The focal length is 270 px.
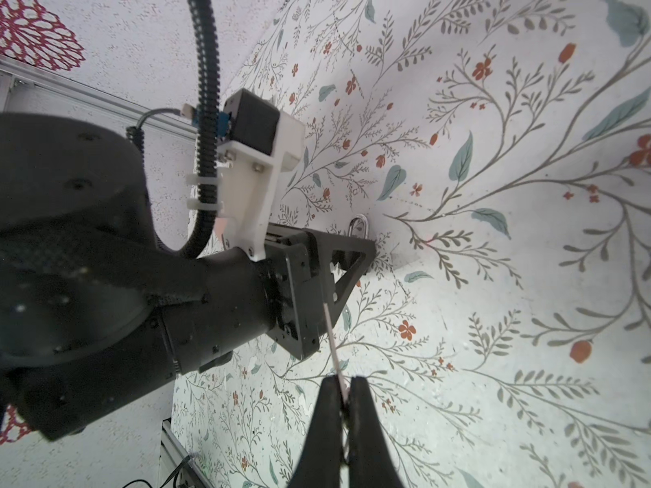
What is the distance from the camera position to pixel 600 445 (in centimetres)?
11.9

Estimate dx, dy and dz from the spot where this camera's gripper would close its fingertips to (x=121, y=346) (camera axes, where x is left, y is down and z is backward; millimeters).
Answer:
(88, -10, -22)

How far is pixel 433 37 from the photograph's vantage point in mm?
212

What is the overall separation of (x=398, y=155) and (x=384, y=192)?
1.22 inches

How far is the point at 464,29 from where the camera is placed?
191 mm

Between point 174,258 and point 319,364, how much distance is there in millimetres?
208

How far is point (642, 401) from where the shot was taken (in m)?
0.110

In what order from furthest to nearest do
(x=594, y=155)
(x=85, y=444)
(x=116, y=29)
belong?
(x=85, y=444)
(x=116, y=29)
(x=594, y=155)

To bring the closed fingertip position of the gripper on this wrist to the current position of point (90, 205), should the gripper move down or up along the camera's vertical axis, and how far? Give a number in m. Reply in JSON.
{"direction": "up", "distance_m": 0.059}

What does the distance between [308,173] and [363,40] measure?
0.144 meters

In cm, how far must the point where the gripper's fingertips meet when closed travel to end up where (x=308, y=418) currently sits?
22.6

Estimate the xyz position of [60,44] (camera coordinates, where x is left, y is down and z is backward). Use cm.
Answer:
(53.6, -38.1, -59.0)

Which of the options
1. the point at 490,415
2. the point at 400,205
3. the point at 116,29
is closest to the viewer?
the point at 490,415

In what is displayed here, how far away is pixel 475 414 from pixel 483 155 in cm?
15.4

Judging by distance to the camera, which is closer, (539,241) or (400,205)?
(539,241)

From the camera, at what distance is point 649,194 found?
0.113 meters

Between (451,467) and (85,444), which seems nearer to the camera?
(451,467)

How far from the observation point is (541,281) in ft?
0.466

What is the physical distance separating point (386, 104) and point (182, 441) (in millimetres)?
700

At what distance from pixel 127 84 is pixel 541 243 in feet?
2.907

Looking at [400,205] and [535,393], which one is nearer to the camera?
[535,393]

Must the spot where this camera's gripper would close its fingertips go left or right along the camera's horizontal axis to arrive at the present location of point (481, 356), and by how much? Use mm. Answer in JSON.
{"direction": "right", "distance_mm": 90}

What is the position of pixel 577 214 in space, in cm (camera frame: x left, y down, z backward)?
(-13.2, -1.5, -13.2)

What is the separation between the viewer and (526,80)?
0.514 ft

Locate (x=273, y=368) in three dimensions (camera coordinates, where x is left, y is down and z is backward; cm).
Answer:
(6.3, 14.4, -34.8)

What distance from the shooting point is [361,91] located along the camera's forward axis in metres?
0.274

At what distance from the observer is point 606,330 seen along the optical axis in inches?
4.75
